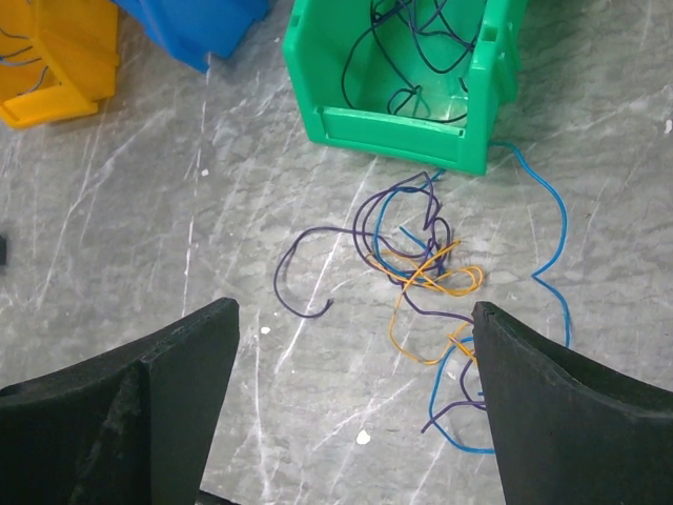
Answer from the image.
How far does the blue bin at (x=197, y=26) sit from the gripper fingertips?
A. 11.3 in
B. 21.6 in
A.
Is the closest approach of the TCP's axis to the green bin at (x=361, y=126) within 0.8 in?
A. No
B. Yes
A.
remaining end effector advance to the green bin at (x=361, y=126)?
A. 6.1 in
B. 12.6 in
A.
